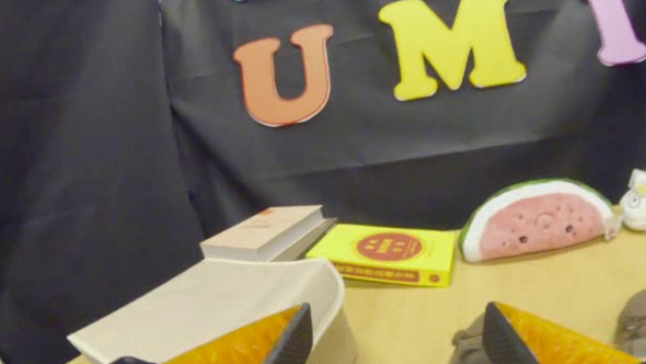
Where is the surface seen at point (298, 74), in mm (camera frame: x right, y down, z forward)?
(-86, -370, 1030)

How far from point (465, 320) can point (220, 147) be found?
93.2 cm

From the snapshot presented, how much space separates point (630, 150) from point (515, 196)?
19.79 inches

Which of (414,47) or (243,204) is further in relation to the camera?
(243,204)

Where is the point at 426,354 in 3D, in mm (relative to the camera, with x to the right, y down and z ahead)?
(113, 253, 381)

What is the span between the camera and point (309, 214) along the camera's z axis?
79.5 centimetres

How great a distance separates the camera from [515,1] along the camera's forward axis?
0.717 metres

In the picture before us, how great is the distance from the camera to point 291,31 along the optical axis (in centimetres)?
103.0

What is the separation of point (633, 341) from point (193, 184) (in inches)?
49.11

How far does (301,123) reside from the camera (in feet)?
3.396

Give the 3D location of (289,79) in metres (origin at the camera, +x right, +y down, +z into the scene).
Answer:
(-0.113, -0.354, 1.044)

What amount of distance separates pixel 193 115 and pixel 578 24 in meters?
1.233

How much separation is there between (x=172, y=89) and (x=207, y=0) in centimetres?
41.6

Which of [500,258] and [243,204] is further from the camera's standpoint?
[243,204]

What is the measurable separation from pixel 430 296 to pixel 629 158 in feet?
2.365

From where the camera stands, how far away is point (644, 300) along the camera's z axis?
0.776ft

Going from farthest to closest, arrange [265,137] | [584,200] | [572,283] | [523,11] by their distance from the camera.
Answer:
1. [265,137]
2. [523,11]
3. [584,200]
4. [572,283]

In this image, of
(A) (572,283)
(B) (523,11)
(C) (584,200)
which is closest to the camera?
(A) (572,283)

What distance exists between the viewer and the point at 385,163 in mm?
948

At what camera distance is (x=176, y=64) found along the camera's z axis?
1.170 m

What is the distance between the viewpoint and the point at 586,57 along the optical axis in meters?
0.664

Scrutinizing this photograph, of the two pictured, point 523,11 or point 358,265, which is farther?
point 523,11

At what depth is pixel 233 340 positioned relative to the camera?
116 millimetres
